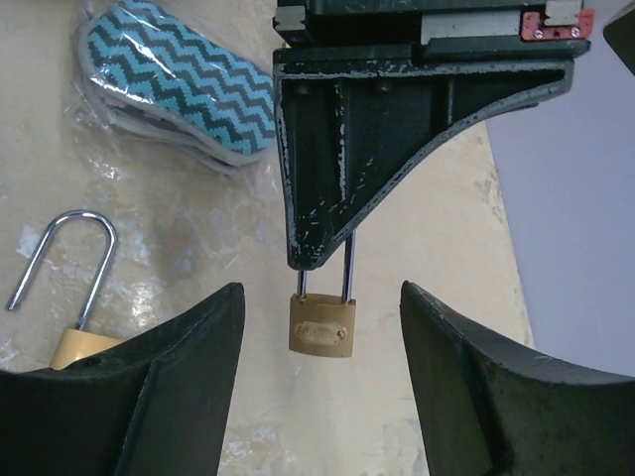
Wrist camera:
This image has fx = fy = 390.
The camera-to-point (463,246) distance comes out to 50.5 cm.
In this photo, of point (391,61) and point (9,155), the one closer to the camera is point (391,61).
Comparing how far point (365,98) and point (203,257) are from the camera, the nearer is point (365,98).
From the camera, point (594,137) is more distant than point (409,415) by 6.3 cm.
